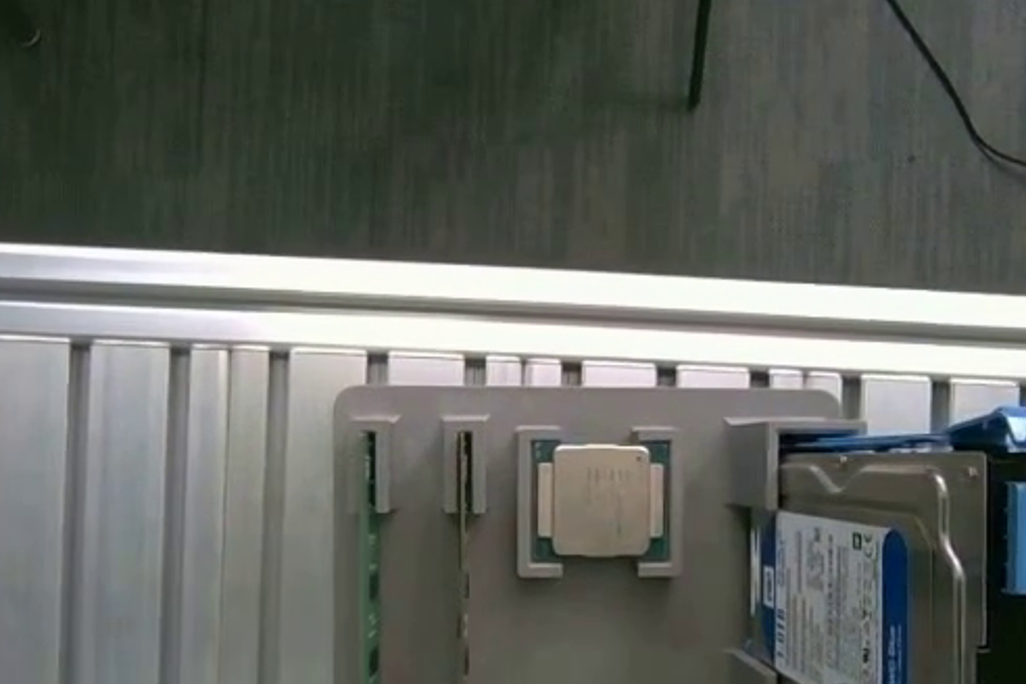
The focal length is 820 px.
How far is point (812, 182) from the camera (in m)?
1.229
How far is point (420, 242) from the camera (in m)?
1.179
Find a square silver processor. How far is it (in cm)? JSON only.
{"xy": [601, 491], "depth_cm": 31.9}
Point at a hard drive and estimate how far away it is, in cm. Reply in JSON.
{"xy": [916, 670], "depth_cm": 21.5}
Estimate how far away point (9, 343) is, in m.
0.326
